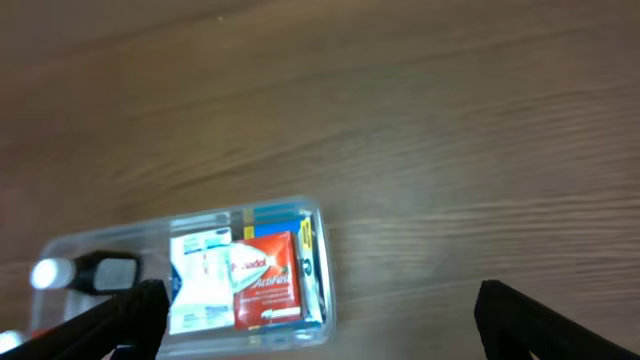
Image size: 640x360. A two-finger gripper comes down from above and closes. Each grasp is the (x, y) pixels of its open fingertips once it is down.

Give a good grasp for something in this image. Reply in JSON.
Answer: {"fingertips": [[68, 311], [75, 239]]}

